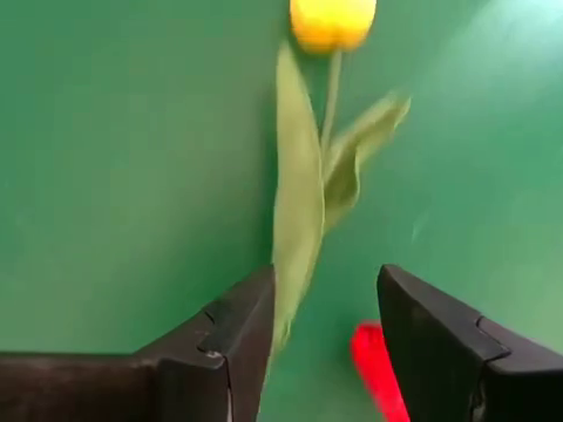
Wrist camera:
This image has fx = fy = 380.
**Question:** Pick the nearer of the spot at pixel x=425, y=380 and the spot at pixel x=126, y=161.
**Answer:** The spot at pixel x=425, y=380

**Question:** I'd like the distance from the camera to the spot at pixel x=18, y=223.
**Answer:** 13.5 centimeters

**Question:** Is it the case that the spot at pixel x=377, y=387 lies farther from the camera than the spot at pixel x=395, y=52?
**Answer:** No

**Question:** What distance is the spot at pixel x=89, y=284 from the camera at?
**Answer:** 13.9 centimeters

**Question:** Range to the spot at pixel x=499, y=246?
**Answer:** 17.7 centimeters

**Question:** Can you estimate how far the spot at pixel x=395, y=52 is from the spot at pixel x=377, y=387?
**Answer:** 13.9 centimeters

